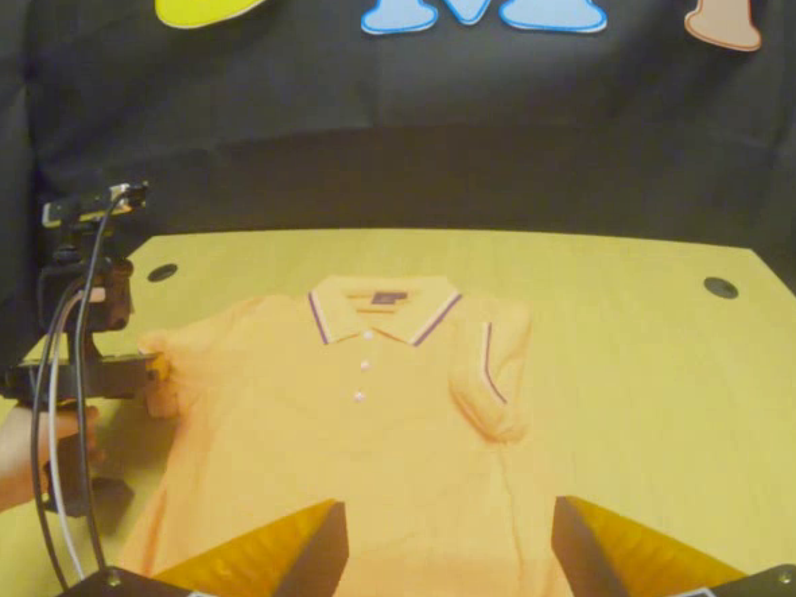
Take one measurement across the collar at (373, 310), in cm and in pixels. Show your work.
Physical span ≈ 14.7 cm
Endpoints: (311, 310), (447, 312)
Span in the image = √((447 − 311)² + (312 − 310)²) = 136 px
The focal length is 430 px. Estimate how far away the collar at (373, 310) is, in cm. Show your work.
Depth = focal length × physical span ÷ span in the image = 430 × 14.7 ÷ 136 = 46.5 cm
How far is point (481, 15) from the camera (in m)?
0.441
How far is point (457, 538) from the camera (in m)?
0.247
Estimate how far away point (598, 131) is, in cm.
53.0
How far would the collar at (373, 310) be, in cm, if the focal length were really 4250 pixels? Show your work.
Depth = focal length × physical span ÷ span in the image = 4250 × 14.7 ÷ 136 = 459.4 cm
